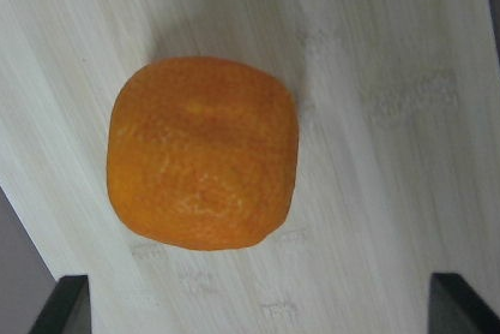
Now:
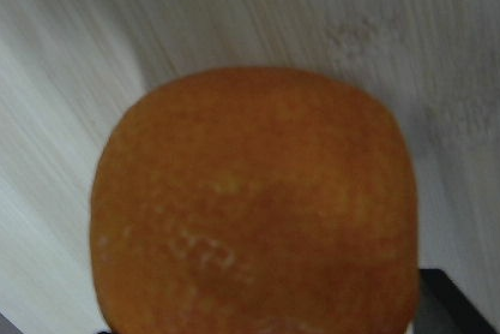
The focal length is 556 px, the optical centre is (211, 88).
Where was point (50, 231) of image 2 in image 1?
[98, 180]
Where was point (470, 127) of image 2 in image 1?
[389, 110]
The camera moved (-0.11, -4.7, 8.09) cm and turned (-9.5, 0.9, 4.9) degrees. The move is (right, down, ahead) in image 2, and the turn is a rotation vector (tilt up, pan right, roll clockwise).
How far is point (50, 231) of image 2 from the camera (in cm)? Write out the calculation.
Match in image 1: (98, 180)
Lens distortion: small
Without the rotation = (98, 180) rotated by (9.5, -0.9, -4.9) degrees = (95, 97)
Disparity in y = 97 - 231 = -134 px
Pixels from centre = 97 - 88 = 9 px
Depth = (focal length * move down - pixels from centre * move ahead) / disparity = (556 * (-4.7) - 9 * 8.09) / (-134) = (-2613.2 - 72.81) / (-134) = -2686.01 / (-134) = 20.0 cm
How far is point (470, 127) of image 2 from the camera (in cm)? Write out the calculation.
Match in image 1: (389, 110)
Lens distortion: small
Without the rotation = (389, 110) rotated by (9.5, -0.9, -4.9) degrees = (378, 3)
Disparity in y = 3 - 127 = -124 px
Pixels from centre = 3 - 88 = -85 px
Depth = (focal length * move down - pixels from centre * move ahead) / disparity = (556 * (-4.7) - (-85) * 8.09) / (-124) = (-2613.2 - (-687.65)) / (-124) = -1925.55 / (-124) = 15.5 cm
